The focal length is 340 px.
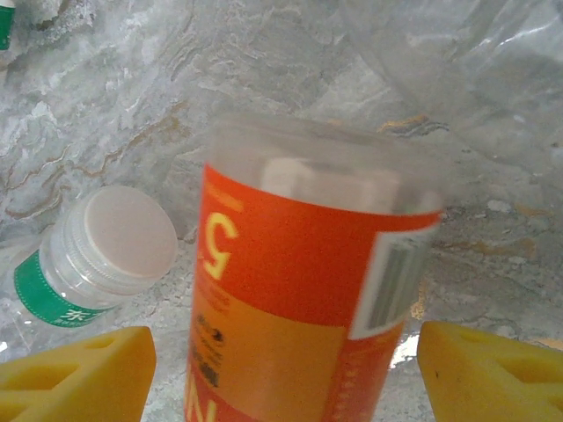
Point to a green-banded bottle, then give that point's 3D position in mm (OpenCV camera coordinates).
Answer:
(98, 251), at (-59, 13, 109)

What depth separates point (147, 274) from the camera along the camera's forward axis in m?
0.118

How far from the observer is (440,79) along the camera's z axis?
10.3 centimetres

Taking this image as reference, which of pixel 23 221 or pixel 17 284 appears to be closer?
pixel 17 284

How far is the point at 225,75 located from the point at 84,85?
7.7 cm

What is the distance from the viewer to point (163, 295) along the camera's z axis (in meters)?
0.162

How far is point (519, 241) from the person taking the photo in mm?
102

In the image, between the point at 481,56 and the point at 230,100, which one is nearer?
the point at 481,56

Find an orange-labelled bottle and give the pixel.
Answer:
(299, 290)

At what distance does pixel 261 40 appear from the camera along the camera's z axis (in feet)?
0.402

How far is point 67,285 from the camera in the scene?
0.116 metres

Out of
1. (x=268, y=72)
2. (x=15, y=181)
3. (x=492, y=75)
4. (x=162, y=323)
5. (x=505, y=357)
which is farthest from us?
(x=15, y=181)

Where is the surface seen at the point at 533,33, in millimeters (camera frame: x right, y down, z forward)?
(68, -48, 92)

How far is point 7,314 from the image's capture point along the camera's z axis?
126 millimetres

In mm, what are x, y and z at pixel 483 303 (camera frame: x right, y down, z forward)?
(64, 30, 109)

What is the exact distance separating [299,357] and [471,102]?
0.287 ft

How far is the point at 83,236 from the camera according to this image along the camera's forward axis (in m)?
0.110

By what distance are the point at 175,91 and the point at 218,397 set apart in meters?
0.115
